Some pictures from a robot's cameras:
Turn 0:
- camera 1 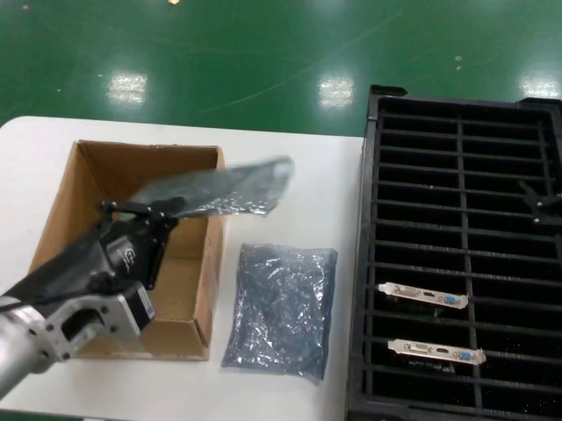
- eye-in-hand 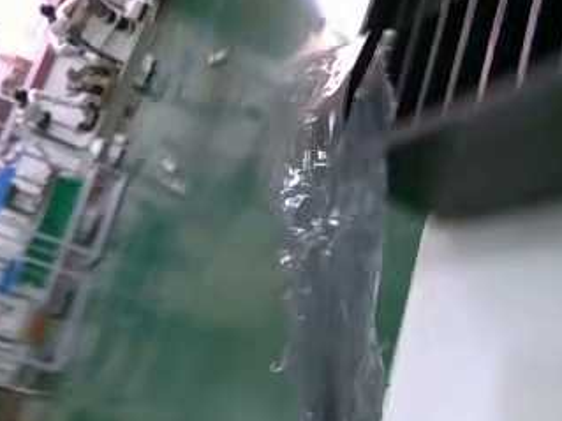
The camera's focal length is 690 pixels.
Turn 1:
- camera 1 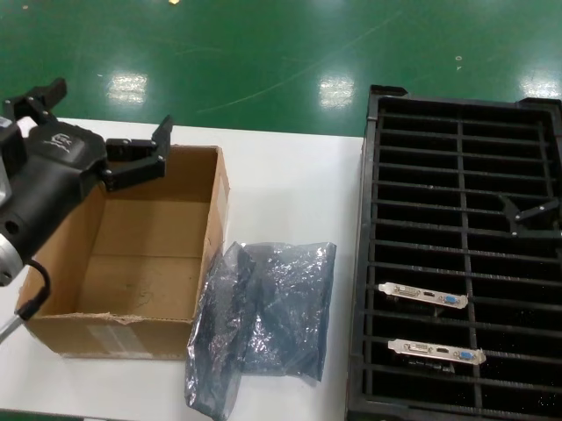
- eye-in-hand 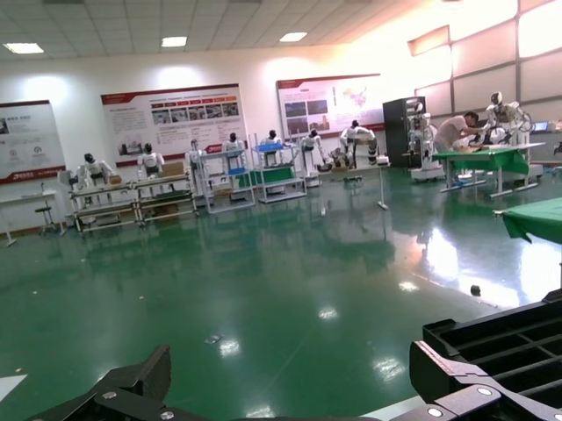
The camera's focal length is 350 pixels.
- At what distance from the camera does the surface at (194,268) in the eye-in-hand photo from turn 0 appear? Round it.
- Looking through the camera, the surface at (194,268) in the eye-in-hand photo from turn 0 is about 4.0 metres away.
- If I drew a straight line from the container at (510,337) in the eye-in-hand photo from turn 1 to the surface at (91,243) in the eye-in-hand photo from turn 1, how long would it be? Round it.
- In the real scene, the container at (510,337) in the eye-in-hand photo from turn 1 and the surface at (91,243) in the eye-in-hand photo from turn 1 are separated by 5.6 metres, point to point.
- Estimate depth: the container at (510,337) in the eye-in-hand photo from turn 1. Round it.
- The camera depth at the container at (510,337) in the eye-in-hand photo from turn 1 is 0.6 metres.
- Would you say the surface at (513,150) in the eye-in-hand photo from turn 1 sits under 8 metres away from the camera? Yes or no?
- Yes.
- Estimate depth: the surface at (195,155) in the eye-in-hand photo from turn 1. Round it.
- The distance between the lens and the surface at (195,155) in the eye-in-hand photo from turn 1 is 6.3 metres.
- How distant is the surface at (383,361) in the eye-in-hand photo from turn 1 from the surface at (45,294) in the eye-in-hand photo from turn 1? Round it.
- The estimated distance from the surface at (383,361) in the eye-in-hand photo from turn 1 to the surface at (45,294) in the eye-in-hand photo from turn 1 is 3.3 metres.
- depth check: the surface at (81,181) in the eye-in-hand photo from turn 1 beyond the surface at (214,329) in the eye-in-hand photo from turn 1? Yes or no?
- Yes.
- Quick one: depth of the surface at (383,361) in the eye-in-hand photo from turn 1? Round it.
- Relative to the camera, the surface at (383,361) in the eye-in-hand photo from turn 1 sits at a depth of 1.8 metres.
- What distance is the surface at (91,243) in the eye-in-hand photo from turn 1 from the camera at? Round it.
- The surface at (91,243) in the eye-in-hand photo from turn 1 lies at roughly 5.1 metres from the camera.
